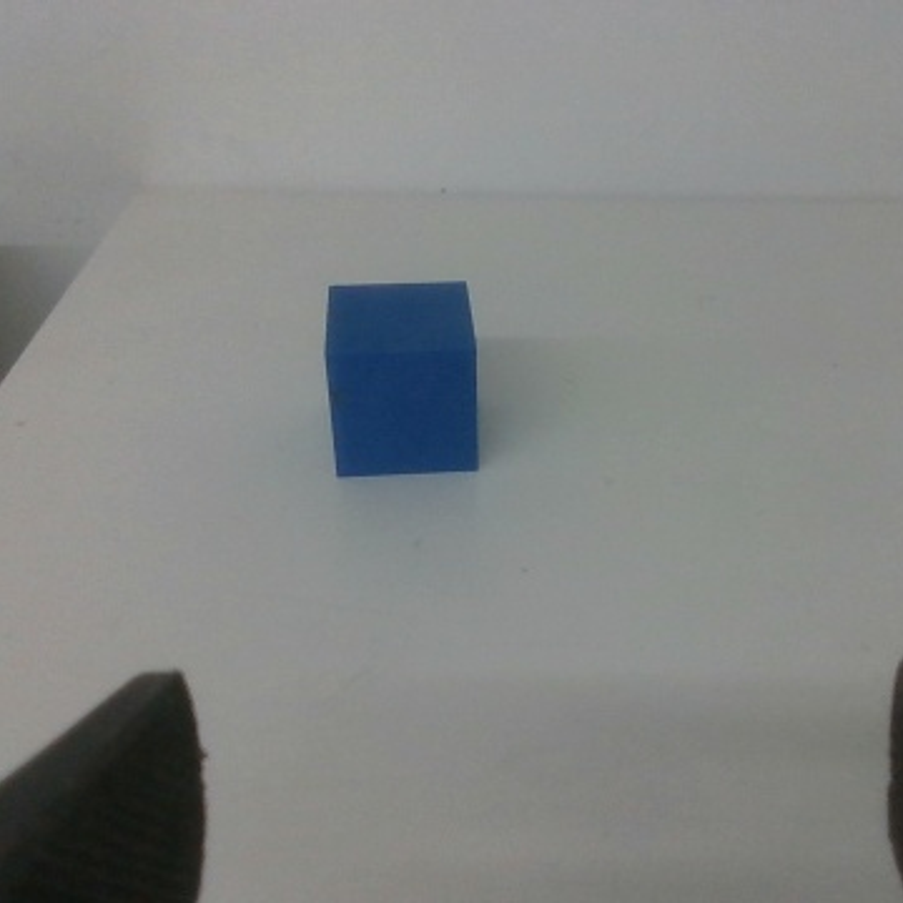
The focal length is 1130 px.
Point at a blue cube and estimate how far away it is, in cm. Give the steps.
Position in the image: (400, 377)
Edges: (399, 285), (405, 473)
Apparent span = sqrt((405 - 399)^2 + (473 - 285)^2) = 188 px
True span ≈ 6.7 cm
Depth = focal length * true span / apparent span = 1130 * 6.7 / 188 = 40.3 cm
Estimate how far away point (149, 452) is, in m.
0.417
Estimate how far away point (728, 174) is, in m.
0.620
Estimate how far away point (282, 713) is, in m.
0.312
